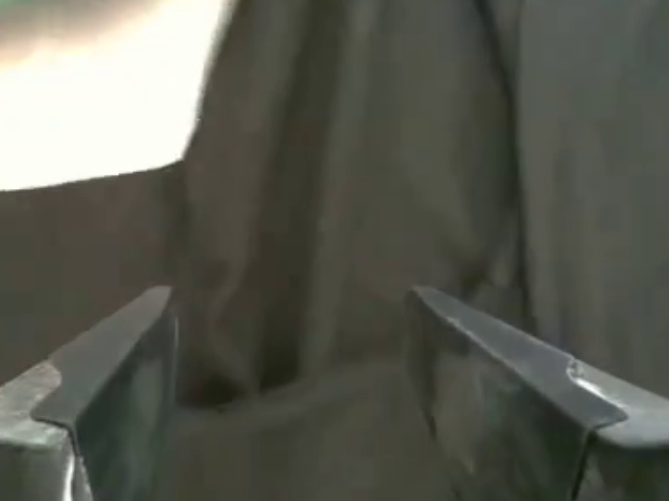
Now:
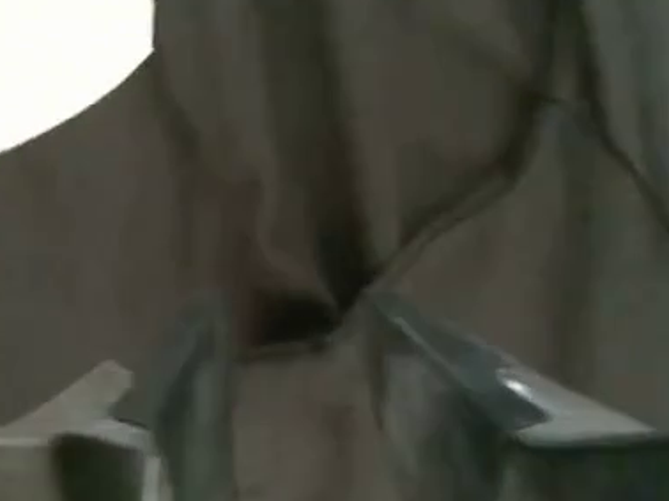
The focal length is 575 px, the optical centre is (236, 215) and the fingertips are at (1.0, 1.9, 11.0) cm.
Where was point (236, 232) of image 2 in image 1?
[190, 308]
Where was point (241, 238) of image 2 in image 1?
[194, 313]
